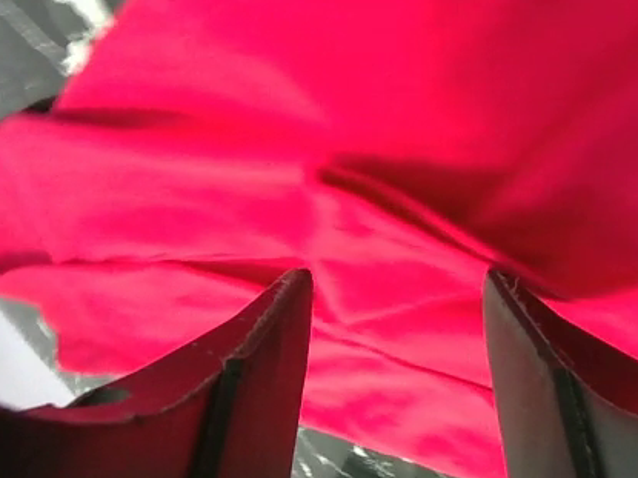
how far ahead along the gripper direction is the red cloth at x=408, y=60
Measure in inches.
1.4 in.

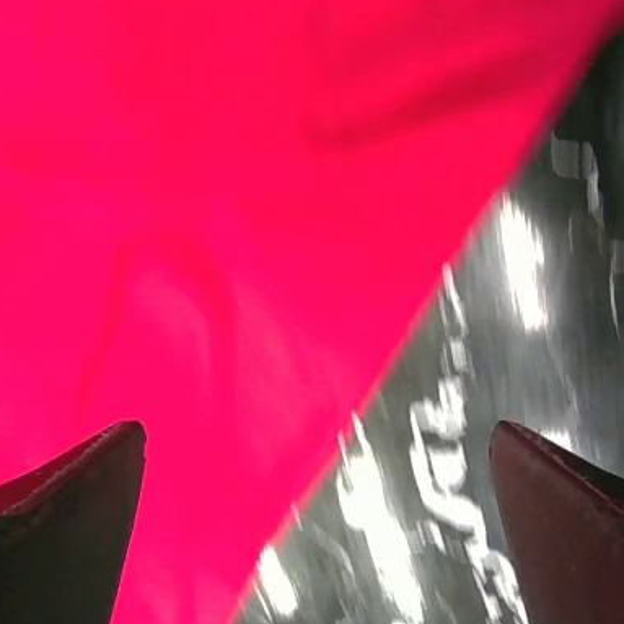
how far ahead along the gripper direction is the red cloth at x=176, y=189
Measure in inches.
4.0 in.

